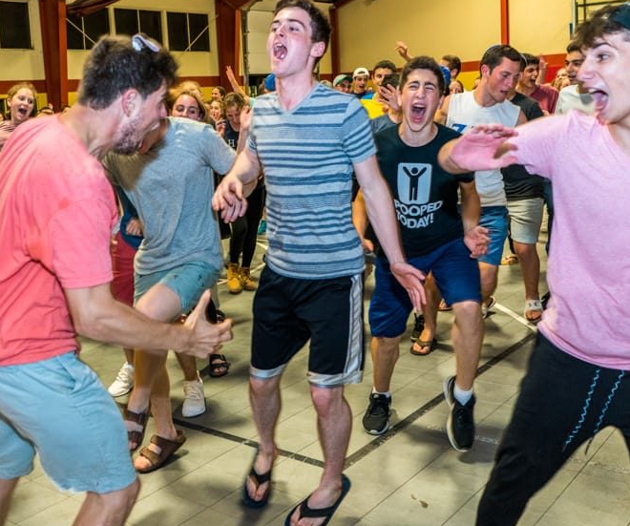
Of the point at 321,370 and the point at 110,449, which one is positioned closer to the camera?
the point at 110,449

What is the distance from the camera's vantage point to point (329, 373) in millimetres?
3248

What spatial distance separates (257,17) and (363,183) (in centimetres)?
1953

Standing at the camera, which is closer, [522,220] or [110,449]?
[110,449]

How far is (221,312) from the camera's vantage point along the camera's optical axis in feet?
21.4

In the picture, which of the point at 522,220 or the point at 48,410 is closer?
the point at 48,410

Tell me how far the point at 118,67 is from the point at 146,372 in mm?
1912

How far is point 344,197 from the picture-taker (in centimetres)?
320

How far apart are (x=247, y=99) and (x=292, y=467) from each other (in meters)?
4.89

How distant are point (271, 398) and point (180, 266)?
0.74 metres

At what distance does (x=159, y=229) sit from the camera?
368cm

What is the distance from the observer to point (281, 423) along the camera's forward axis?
172 inches

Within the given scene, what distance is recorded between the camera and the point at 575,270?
2272mm

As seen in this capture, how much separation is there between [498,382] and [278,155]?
7.85 ft

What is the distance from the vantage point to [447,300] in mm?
4072

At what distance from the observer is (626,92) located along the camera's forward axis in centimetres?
213

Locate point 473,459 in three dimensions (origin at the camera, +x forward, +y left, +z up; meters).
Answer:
(3.84, -0.78, -0.96)

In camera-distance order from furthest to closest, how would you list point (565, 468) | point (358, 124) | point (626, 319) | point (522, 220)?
1. point (522, 220)
2. point (565, 468)
3. point (358, 124)
4. point (626, 319)

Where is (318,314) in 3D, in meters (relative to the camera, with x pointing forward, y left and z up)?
(3.24, -0.01, -0.21)

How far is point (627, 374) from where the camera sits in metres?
2.26

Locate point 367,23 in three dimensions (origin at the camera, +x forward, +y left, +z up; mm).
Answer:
(23565, -1559, 7177)

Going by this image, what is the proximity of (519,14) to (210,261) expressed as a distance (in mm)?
18863

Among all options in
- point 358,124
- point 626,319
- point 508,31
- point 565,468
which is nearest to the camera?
point 626,319
